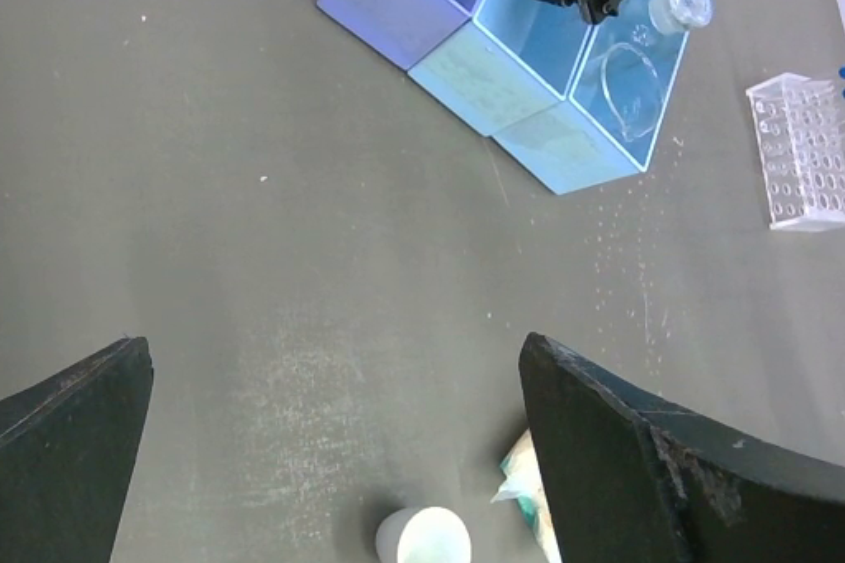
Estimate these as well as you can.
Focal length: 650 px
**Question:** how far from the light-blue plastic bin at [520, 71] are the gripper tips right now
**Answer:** 27.7 cm.

